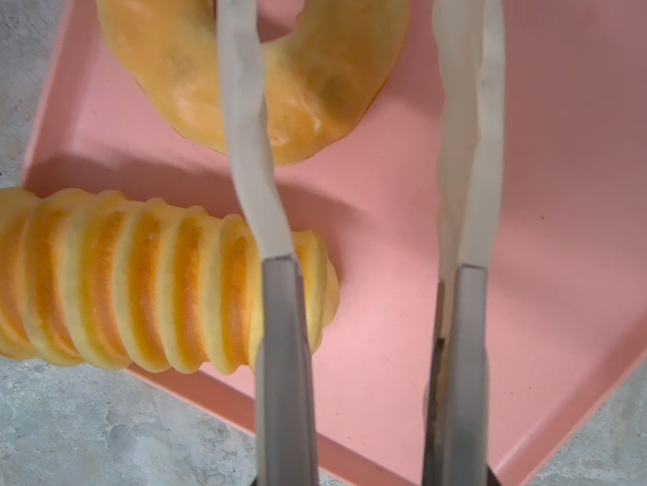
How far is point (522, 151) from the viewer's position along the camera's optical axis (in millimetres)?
138

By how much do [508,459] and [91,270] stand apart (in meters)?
0.21

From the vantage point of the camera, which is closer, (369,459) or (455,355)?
(455,355)

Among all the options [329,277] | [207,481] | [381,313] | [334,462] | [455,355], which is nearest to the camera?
[455,355]

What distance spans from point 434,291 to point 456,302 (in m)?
0.09

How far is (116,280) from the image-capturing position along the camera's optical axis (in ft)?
0.44

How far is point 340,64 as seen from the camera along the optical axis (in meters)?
0.12

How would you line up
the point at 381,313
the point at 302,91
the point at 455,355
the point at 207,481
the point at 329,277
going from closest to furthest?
the point at 455,355
the point at 302,91
the point at 329,277
the point at 381,313
the point at 207,481

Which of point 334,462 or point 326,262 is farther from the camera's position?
point 334,462

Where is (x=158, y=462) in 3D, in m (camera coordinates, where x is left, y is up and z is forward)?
(0.094, -0.119, 0.218)

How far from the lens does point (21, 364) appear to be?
0.21 m

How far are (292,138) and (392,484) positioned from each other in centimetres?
17.8

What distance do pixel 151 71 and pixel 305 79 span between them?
2.02 inches

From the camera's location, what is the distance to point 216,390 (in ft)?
0.62

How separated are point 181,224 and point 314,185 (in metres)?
0.05

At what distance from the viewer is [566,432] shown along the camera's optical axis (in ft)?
0.51

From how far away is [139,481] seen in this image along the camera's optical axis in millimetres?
224

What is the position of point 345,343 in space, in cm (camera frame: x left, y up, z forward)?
(-1.2, -4.7, 17.4)

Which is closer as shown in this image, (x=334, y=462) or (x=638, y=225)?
(x=638, y=225)

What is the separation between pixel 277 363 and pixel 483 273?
46 millimetres

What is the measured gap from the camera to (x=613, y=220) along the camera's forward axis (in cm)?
13.9

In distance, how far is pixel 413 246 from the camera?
156mm

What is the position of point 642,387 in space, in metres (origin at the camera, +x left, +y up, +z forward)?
(-0.166, -0.071, 0.160)
